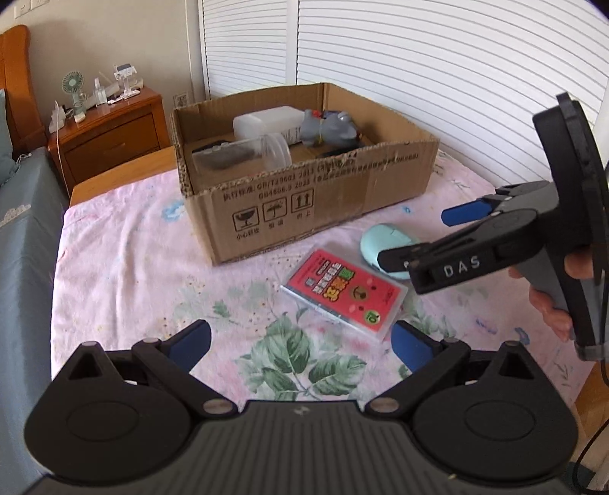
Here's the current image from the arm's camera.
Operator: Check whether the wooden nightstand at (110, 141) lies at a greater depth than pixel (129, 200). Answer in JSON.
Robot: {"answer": true}
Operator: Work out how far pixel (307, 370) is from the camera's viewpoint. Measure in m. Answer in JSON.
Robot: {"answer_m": 0.180}
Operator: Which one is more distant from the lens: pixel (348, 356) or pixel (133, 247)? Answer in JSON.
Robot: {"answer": "pixel (133, 247)"}
